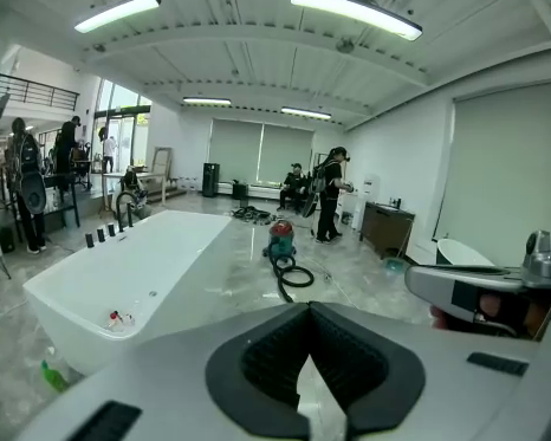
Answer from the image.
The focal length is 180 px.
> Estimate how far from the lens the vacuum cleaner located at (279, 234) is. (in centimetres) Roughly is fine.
The depth is 219 cm.
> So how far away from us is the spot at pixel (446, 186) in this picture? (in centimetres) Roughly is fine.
Somewhere near 186 cm.
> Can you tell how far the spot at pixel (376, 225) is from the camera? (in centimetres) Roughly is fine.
Depth: 268 cm.
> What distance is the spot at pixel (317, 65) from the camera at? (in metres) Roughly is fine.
Close to 2.45 m.
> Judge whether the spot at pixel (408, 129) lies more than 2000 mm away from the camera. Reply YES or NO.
YES
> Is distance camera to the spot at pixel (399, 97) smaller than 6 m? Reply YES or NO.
YES
